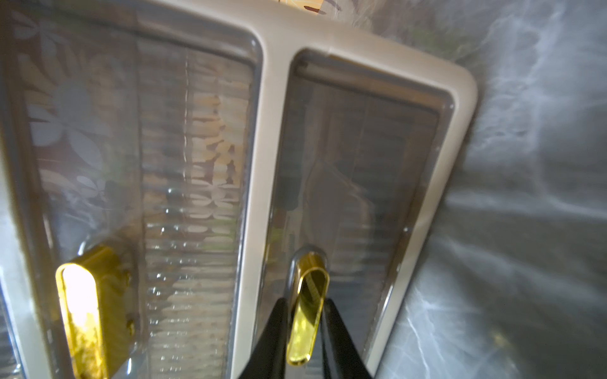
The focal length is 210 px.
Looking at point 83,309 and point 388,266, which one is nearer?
point 83,309

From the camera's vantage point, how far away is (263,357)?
0.063 metres

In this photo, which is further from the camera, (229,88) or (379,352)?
(379,352)

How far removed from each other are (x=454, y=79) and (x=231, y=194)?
0.092m

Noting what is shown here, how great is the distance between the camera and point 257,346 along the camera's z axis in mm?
67

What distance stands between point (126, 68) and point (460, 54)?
0.438ft

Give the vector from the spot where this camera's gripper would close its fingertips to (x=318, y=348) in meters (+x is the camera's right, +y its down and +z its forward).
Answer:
(0.008, 0.024, 0.012)

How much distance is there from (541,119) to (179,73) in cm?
11.5

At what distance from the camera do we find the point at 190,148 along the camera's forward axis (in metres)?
0.070

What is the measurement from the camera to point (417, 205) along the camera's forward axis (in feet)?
0.316

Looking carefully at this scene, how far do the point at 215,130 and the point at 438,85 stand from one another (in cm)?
8.1

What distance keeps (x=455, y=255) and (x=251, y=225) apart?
3.44 inches

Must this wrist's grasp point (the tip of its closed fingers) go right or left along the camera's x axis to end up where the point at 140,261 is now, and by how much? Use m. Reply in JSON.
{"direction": "left", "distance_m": 0.060}

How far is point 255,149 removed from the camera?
69 mm

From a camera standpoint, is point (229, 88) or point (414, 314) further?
point (414, 314)

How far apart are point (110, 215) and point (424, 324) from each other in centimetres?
13.9

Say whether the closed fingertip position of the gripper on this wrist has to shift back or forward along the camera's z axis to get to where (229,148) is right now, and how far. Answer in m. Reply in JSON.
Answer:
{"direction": "back", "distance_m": 0.023}

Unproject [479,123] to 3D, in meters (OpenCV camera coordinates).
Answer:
(0.074, -0.025, 0.088)

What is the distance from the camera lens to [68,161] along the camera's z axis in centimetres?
6.6

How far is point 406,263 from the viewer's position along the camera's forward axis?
10.5cm

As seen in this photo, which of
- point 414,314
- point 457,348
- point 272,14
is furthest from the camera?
point 414,314

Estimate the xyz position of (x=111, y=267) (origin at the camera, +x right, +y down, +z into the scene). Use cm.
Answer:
(-6.5, 2.5, 7.3)

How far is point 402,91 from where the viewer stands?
0.251 ft

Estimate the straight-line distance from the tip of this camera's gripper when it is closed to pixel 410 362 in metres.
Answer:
0.066

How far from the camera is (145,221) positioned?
75 millimetres

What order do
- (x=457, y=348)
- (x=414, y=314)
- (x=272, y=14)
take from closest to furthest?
(x=272, y=14) → (x=457, y=348) → (x=414, y=314)

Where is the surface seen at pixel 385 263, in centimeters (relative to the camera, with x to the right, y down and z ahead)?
(4.1, 3.4, 10.4)
